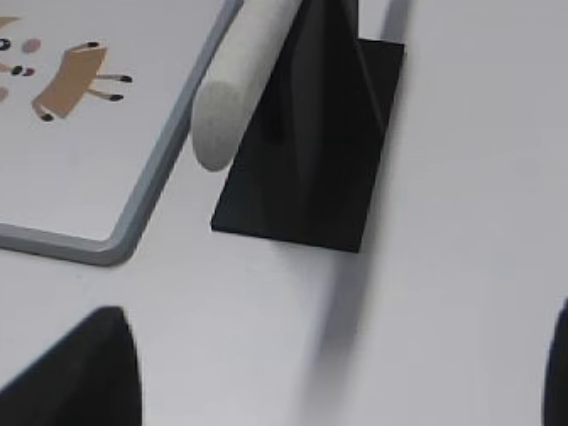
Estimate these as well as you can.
Operator: In the left-right direction, how far is the cutting board seen at x=176, y=144 from the fingers, in mm? Digits only. Positive means right.
Robot: -91
Operator: In the left-right direction, how far is the knife stand seen at x=322, y=109 from the fingers, in mm? Digits only. Count right as positive.
Robot: -8
Operator: How far is the cutting board seen at x=176, y=144 in front of your fingers, counting only the gripper's forward direction, in mm? Digits only.
Robot: 343
Operator: What's the range from the camera to the knife stand seen at x=322, y=109, in mm? Digits only.
Robot: 423
